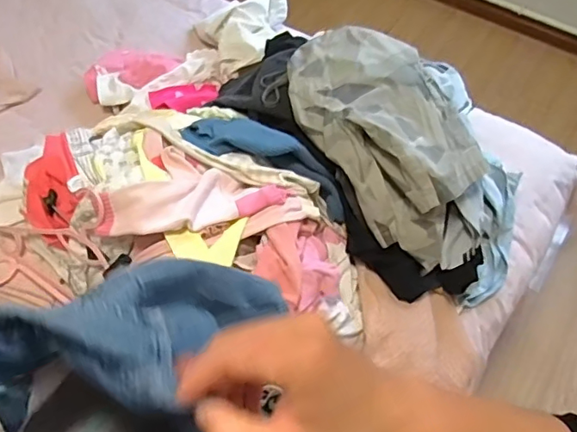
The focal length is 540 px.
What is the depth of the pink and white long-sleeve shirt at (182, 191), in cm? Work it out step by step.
Edge pixels: (104, 202), (284, 189)
Real size ≈ 29.6 cm
Size in the image = √((284 − 104)² + (202 − 189)²) = 180 px
Distance = focal length × real size / size in the image = 540 × 29.6 / 180 = 88.8 cm
